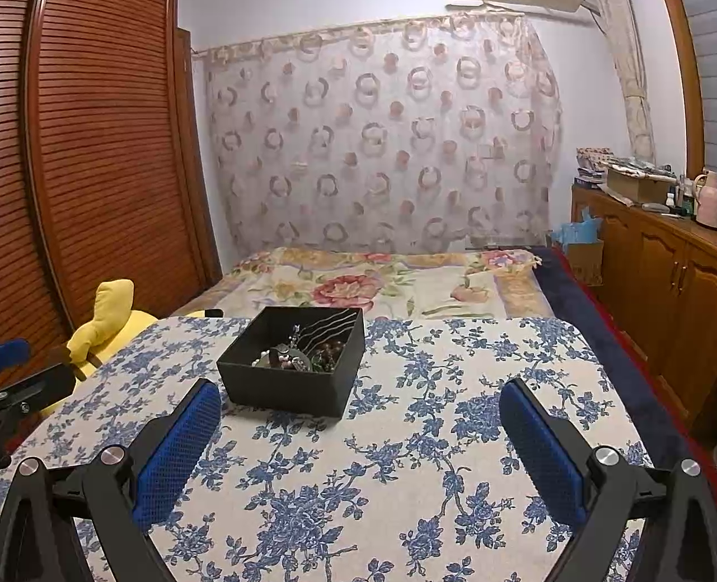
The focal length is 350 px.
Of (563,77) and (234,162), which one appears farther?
(234,162)

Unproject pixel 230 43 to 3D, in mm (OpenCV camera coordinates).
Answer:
(-896, -1730, 1831)

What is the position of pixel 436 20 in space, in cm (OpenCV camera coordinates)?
(48.2, -167.6, 161.5)

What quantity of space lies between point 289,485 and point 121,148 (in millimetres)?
1186

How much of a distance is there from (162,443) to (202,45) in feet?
9.068

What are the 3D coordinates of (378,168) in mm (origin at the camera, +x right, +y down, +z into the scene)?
(123, -773, 2072)

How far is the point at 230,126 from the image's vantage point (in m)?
2.062

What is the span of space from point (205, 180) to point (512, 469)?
8.051ft

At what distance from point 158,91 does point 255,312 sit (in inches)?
38.68

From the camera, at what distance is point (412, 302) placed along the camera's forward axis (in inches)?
45.30

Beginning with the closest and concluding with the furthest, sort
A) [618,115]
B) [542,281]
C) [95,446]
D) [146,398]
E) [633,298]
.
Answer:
1. [95,446]
2. [146,398]
3. [542,281]
4. [633,298]
5. [618,115]

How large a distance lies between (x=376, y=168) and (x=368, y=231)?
419mm

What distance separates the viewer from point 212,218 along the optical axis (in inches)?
89.89

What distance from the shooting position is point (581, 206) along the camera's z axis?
179.5cm

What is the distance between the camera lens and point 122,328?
66.8 centimetres

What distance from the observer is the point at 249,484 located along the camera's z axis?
0.252m

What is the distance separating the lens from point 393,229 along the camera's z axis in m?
2.217

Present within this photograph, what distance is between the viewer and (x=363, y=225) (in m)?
2.233

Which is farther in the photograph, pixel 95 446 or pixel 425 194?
pixel 425 194

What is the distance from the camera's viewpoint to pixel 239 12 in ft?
5.672

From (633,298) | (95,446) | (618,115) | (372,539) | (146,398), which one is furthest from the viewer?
(618,115)

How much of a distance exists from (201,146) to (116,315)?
1.861m

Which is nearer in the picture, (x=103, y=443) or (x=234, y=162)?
(x=103, y=443)
